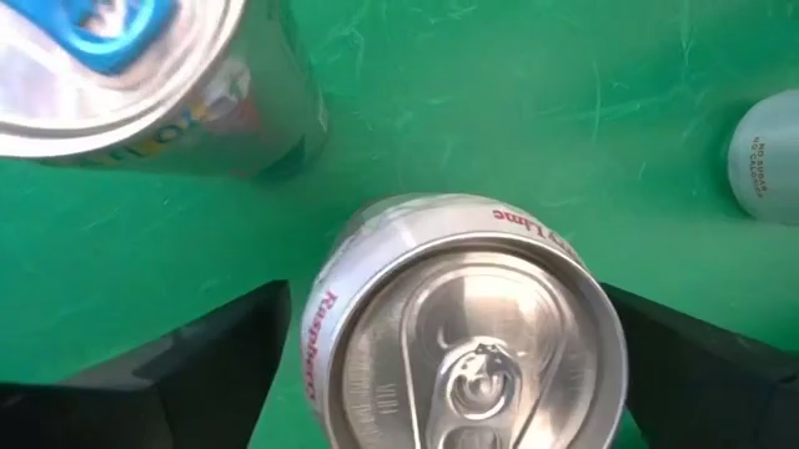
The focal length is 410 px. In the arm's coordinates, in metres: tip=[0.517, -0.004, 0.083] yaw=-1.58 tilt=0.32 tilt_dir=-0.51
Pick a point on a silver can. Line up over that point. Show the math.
Silver can: pixel (462, 337)
Spot straight below the gripper: (440, 298)
Gap right in the picture ≈ -0.004 m
Gap up in the picture ≈ 0.000 m
Picture right, in the arm's axes = (cos(yaw), sin(yaw)) = (cos(-1.58), sin(-1.58)) = (-0.009, -1.000)
Picture up, in the arm's axes = (-sin(yaw), cos(yaw)) = (1.000, -0.009)
Move = gap right × picture right + gap up × picture up = -0.004 × (-0.009, -1.000) + 0.000 × (1.000, -0.009) = (0.000, 0.004) m
Target = tip + move = (0.517, -0.004) + (0.000, 0.004) = (0.517, 0.000) m
Length of the move = √(0.000² + 0.004²) = 0.004 m
Lined up before the move (within 0.02 m)? 0.004 < 0.02, so yes
